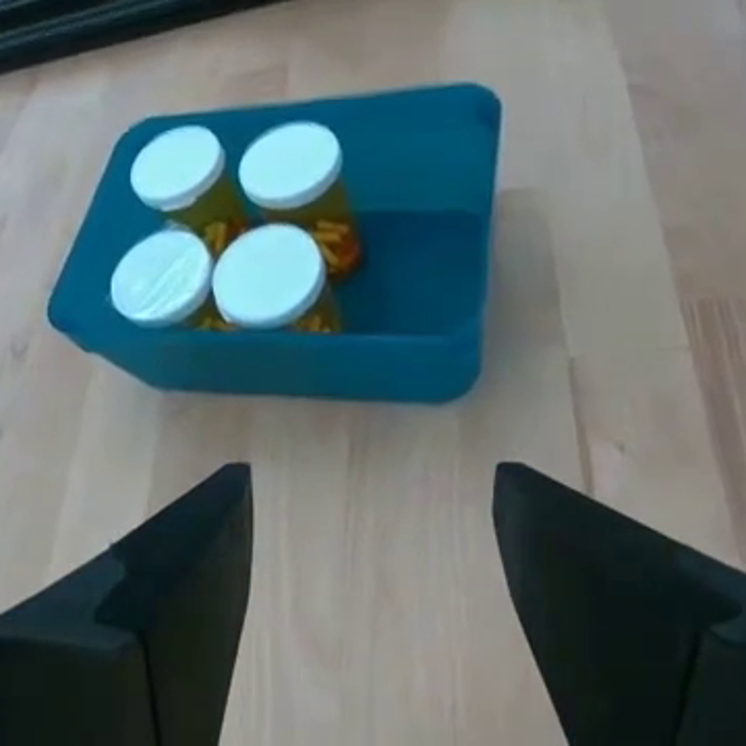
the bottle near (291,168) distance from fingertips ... 20.4 cm
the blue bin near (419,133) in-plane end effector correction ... 3.5 cm right, 5.6 cm up
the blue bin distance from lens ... 29.6 cm
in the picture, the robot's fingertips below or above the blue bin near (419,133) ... below
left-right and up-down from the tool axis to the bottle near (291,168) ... 2.2 cm left, 4.2 cm up
